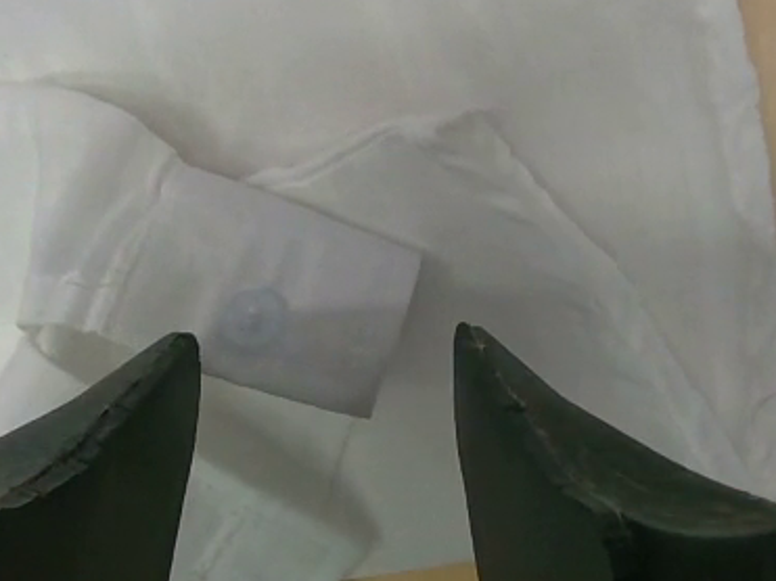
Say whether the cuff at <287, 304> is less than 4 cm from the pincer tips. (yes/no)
yes

